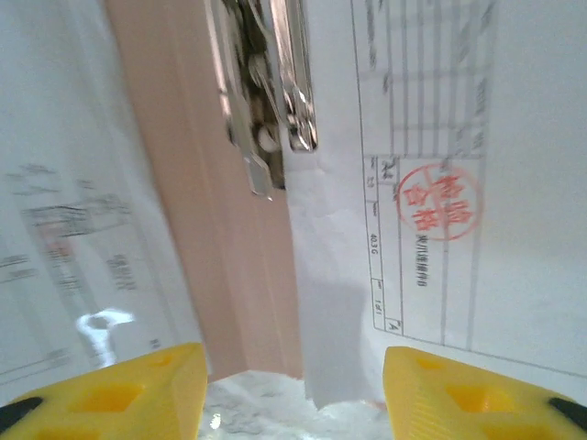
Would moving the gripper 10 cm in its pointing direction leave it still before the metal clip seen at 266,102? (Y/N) N
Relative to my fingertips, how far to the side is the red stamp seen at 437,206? Taken left-right from the claw, the red stamp seen at 437,206 is located 4.3 cm right.
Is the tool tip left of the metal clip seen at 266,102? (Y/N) N
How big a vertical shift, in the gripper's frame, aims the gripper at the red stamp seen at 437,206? The vertical component of the red stamp seen at 437,206's offset from the gripper axis, in the wrist image, is 3.0 cm up.
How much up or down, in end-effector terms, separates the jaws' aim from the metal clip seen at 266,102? Aligning the fingers with the metal clip seen at 266,102, as seen in the wrist camera, takes a vertical move of 5.8 cm up.
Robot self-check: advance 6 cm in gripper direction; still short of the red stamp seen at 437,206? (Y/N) N
